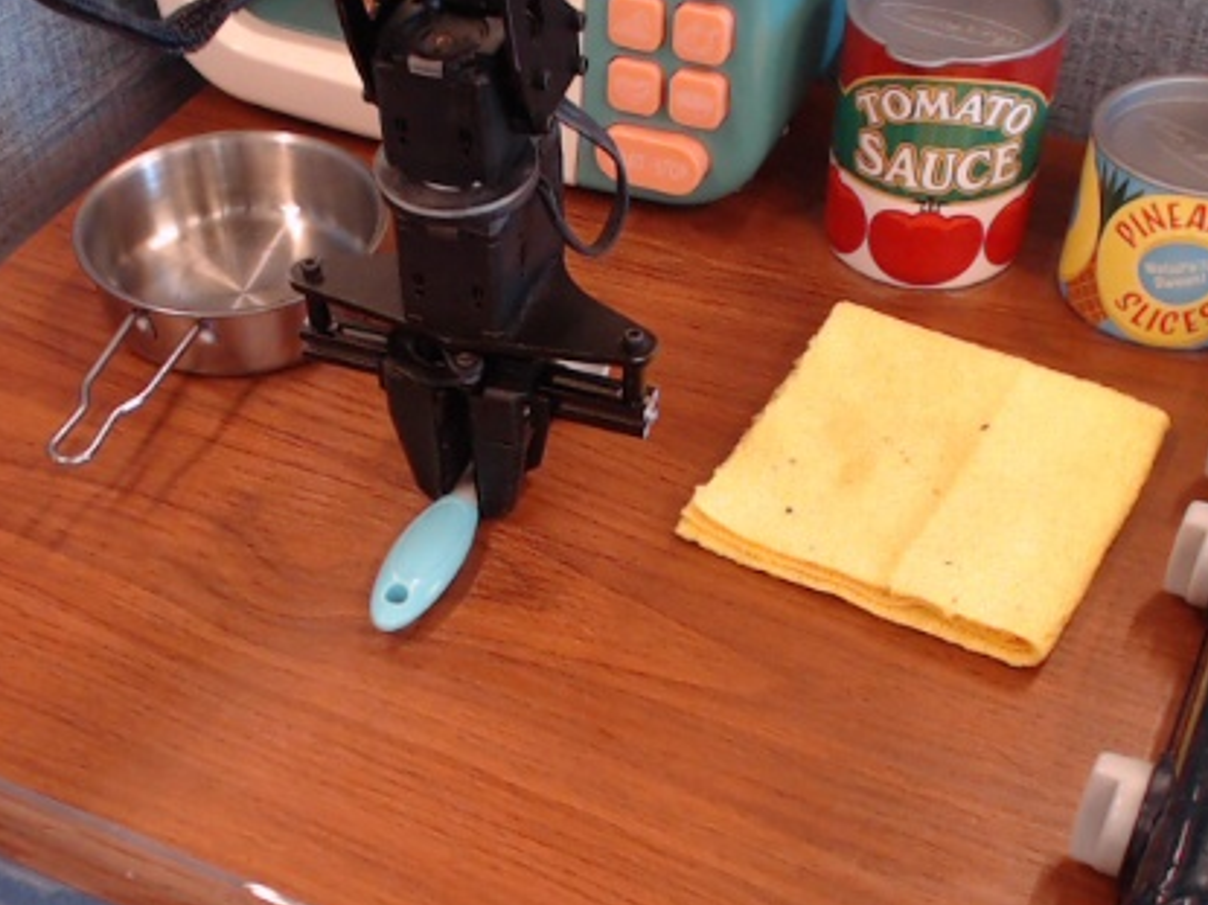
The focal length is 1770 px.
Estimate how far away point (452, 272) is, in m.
0.440
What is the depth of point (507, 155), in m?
0.421
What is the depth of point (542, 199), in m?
0.453
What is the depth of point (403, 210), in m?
0.421
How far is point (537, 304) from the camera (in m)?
0.462
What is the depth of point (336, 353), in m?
0.486
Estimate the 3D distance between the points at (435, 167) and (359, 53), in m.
0.031
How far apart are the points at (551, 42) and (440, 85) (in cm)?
2.9
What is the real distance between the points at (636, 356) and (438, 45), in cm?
9.2
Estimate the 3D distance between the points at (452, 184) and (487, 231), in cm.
1.4
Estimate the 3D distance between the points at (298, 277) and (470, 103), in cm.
9.0
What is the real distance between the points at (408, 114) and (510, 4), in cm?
4.2
